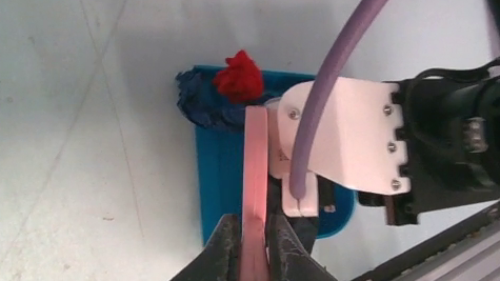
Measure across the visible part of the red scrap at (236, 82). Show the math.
Actual span ≈ 2.8 cm
Endpoints: (220, 93), (258, 68)
Span in the image = √((258 - 220)² + (93 - 68)²) = 45 px
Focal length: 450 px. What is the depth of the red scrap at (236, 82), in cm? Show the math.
Distance from the camera = focal length · actual span / span in the image = 450 · 2.8 / 45 = 28.0 cm
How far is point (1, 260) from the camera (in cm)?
24.4
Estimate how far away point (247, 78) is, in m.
0.280
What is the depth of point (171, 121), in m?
0.298
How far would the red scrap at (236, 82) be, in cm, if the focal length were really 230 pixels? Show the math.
Distance from the camera = focal length · actual span / span in the image = 230 · 2.8 / 45 = 14.3 cm
